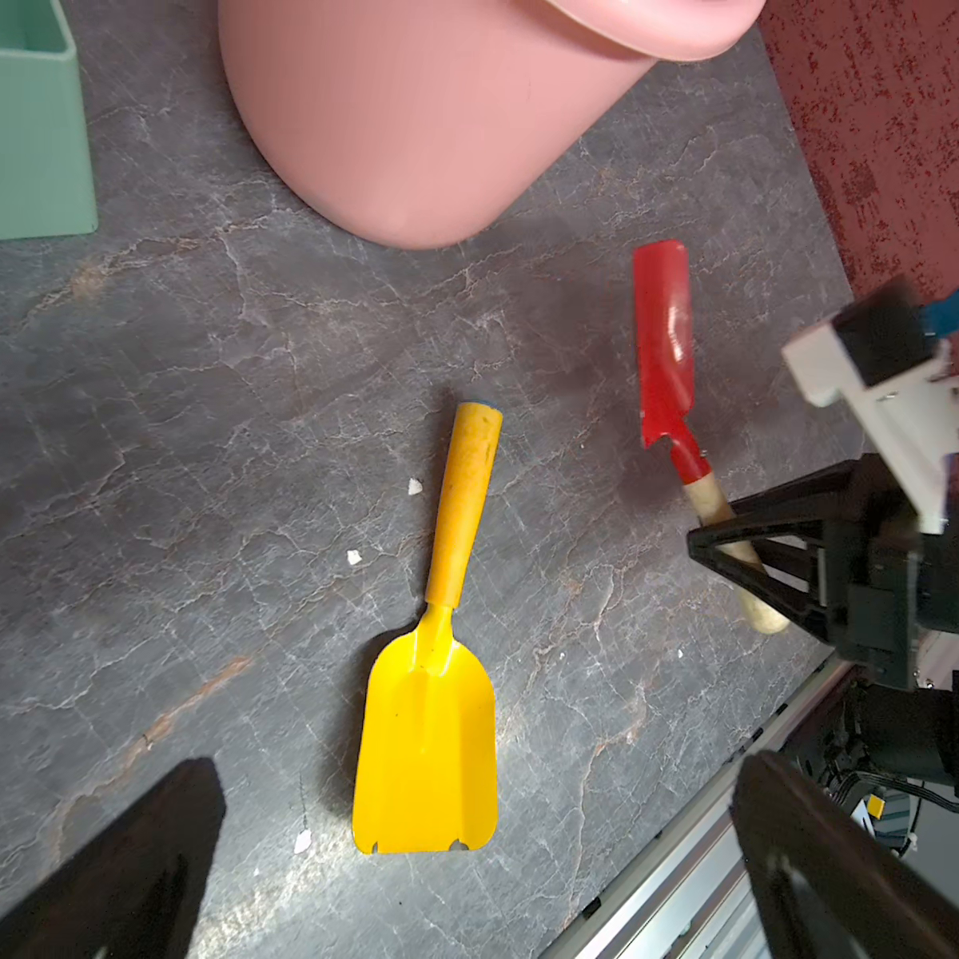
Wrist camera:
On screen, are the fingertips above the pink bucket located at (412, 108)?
No.
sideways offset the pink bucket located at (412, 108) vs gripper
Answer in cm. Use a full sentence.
The lateral move that lines the hand up with the pink bucket located at (412, 108) is 2.5 cm to the left.
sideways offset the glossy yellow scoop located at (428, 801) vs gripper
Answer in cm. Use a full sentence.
The lateral move that lines the hand up with the glossy yellow scoop located at (428, 801) is 2.2 cm to the left.
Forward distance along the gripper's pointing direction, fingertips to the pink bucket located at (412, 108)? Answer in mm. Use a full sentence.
Depth-wise, along the approach, the pink bucket located at (412, 108) lies in front of the fingers by 184 mm.
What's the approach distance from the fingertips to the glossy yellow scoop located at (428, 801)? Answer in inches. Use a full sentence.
Along where the gripper points, the separation between its tips and the glossy yellow scoop located at (428, 801) is 3.7 in.
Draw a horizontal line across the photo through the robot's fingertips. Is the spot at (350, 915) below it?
Yes.
